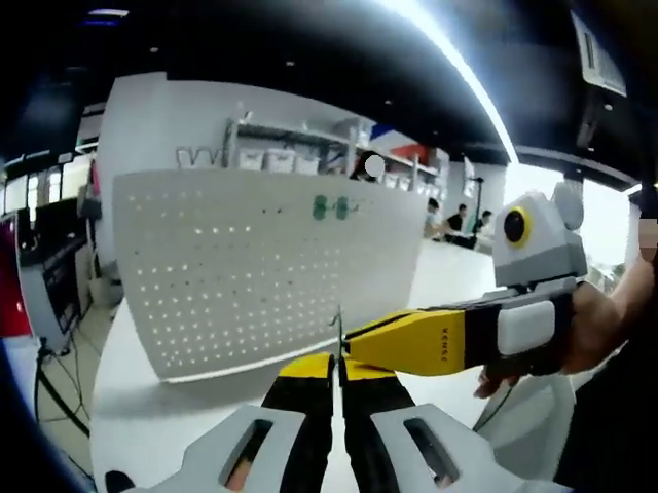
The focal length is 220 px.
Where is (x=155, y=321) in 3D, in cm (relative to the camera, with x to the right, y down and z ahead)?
(-28.3, 11.3, 25.1)

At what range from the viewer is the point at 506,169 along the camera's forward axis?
12.422 feet

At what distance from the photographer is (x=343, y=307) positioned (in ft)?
1.61

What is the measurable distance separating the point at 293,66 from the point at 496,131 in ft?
12.45

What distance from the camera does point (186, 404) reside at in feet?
0.81

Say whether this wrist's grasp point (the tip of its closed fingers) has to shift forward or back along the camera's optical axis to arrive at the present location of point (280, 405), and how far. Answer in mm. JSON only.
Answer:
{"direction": "back", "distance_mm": 63}

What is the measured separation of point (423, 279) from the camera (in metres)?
0.96

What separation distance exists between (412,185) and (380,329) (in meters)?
3.73

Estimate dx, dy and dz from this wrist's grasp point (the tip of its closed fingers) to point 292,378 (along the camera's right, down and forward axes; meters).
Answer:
(-0.014, 0.003, -0.045)

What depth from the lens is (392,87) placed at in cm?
235.8

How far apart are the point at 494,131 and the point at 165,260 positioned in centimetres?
490.1

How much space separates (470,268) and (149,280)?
149.6 cm

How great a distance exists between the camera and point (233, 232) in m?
0.30

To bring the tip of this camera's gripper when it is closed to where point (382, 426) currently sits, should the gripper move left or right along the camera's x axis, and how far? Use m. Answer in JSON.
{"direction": "right", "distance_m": 0.017}

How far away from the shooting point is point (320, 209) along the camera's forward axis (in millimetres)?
384

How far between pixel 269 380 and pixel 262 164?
2153 mm

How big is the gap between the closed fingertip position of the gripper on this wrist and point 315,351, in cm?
38.2

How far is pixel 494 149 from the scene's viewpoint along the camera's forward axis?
11.424ft

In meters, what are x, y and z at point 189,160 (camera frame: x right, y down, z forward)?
(-1.701, -1.079, 2.037)

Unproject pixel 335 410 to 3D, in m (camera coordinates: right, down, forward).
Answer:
(0.005, 0.273, 0.304)

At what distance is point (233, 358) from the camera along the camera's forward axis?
354 mm

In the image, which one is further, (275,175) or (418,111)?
(418,111)

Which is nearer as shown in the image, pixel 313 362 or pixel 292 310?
pixel 313 362

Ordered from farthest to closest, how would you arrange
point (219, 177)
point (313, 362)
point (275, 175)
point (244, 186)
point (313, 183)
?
1. point (313, 183)
2. point (275, 175)
3. point (244, 186)
4. point (219, 177)
5. point (313, 362)

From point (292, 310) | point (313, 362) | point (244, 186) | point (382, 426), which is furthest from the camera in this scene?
point (292, 310)

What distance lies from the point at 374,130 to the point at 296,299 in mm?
4098

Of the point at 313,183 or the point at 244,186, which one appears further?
the point at 313,183
